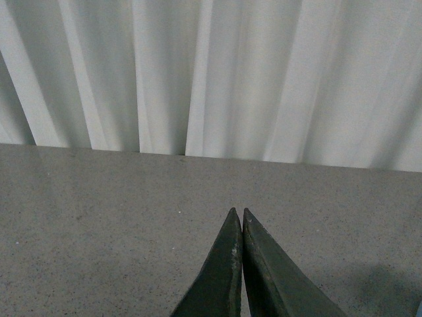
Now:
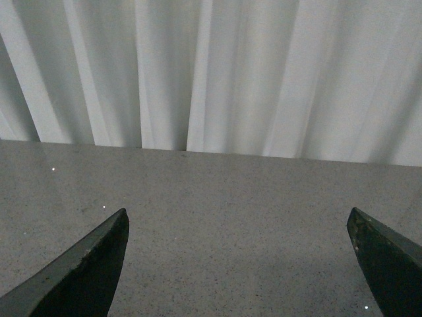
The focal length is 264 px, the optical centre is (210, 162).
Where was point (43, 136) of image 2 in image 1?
[39, 140]
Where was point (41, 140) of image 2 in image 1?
[37, 144]
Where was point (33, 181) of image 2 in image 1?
[27, 187]
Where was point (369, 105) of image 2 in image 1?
[372, 110]
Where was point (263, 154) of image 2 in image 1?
[263, 159]
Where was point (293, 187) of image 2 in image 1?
[294, 193]
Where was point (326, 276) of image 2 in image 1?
[328, 289]
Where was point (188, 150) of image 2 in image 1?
[187, 154]
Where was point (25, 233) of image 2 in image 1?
[17, 242]
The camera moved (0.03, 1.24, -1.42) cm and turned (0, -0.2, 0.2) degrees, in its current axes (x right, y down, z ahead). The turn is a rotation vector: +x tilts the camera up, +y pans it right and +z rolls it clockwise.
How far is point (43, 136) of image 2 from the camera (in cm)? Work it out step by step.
Same point in image 1: (39, 140)
Lens distortion: small
With the camera's turn undone = (39, 140) rotated by (0, 0.2, -0.2) degrees = (40, 141)
Disparity in y = 141 − 136 = 5 px, too small to triangulate
Estimated depth ≈ 73.6 cm
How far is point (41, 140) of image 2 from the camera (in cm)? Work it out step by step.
Same point in image 1: (37, 144)
Lens distortion: small
With the camera's turn undone = (37, 144) rotated by (0, 0.2, -0.2) degrees = (38, 145)
Disparity in y = 145 − 140 = 5 px, too small to triangulate
Estimated depth ≈ 74.7 cm
